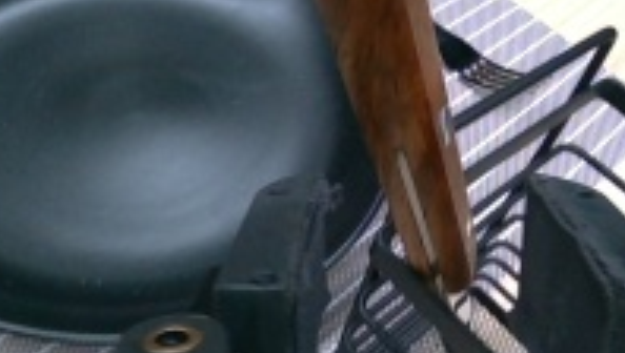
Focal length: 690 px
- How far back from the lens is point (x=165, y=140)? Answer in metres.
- Point (x=165, y=140) sits about 0.284 m away.
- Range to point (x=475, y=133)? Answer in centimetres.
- Roughly 31.8 cm.
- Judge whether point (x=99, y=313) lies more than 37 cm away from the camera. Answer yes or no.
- no
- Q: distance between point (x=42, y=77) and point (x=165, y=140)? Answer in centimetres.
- Around 5.9 cm, point to point.
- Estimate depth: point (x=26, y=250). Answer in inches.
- Close to 9.6 in.
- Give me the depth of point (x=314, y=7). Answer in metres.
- Looks like 0.317 m.
